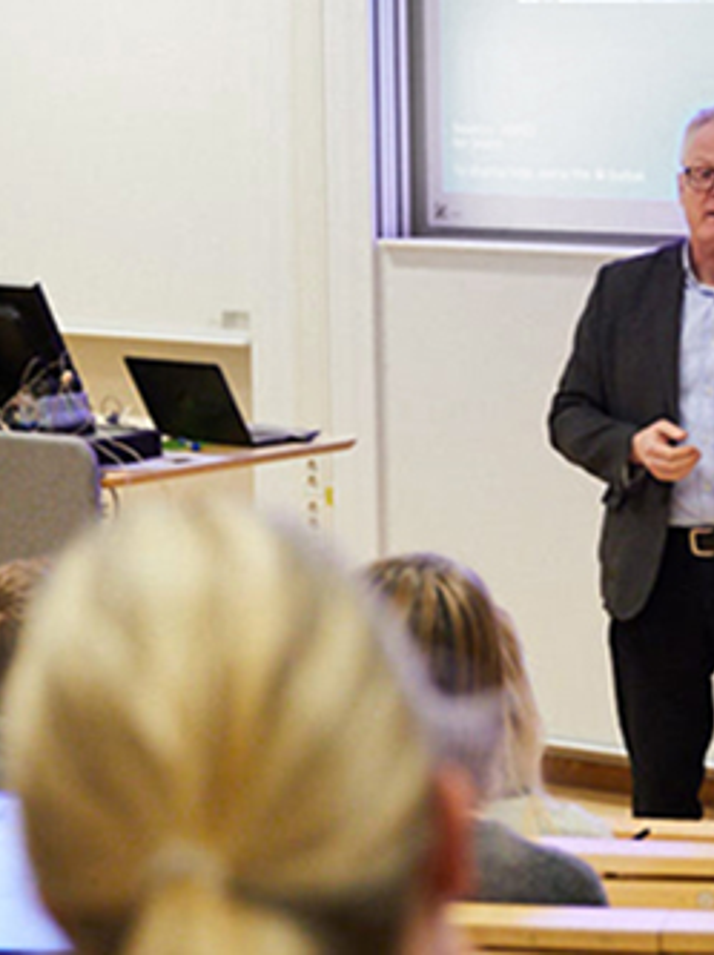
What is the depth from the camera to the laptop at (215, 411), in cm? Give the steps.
Opposite edges: (124, 359), (316, 435)
Real size across the view: about 42.7 cm
Size in the image = sqrt((316 - 124)^2 + (435 - 359)^2) = 206 px
Focal length: about 2460 px
Distance from the camera = focal length * real size / size in the image = 2460 * 42.7 / 206 = 509.9 cm
